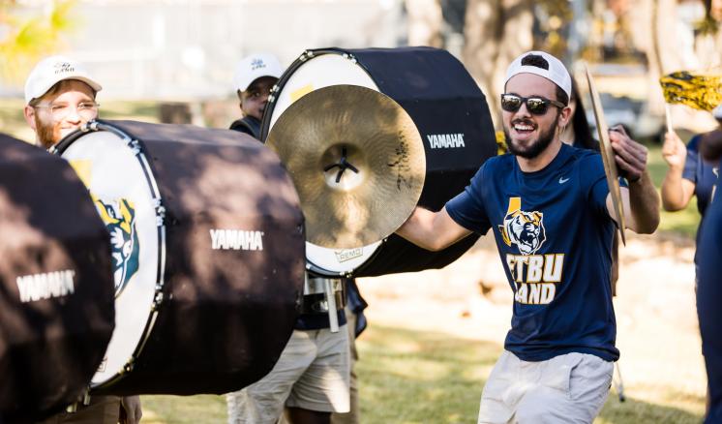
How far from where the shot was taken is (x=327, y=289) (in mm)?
10791

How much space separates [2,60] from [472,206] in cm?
1891

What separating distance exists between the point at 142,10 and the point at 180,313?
5447cm

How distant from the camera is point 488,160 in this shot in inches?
372

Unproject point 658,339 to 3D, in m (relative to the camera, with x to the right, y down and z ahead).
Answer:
(2.35, 1.01, 19.22)

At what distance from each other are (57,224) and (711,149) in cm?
212

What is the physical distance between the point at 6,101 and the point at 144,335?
190ft

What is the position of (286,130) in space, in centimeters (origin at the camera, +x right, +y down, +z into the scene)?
(-27, -30, 893)

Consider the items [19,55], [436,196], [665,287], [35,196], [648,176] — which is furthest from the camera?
[19,55]

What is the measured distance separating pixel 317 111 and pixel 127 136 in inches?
65.9

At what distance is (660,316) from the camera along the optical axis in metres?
20.1

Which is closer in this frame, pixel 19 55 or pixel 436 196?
pixel 436 196

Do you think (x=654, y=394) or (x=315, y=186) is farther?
(x=654, y=394)

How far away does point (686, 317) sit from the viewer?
19.9 meters

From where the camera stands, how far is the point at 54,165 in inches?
244

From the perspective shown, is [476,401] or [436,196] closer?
[436,196]

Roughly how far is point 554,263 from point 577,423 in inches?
22.8

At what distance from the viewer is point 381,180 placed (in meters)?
9.08

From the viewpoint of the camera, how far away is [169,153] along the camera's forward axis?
286 inches

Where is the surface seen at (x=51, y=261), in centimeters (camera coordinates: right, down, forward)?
(-75, 12, 592)

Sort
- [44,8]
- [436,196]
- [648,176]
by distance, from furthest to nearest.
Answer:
[44,8] > [436,196] > [648,176]

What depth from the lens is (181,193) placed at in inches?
278

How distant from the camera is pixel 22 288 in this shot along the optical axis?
5.77 meters
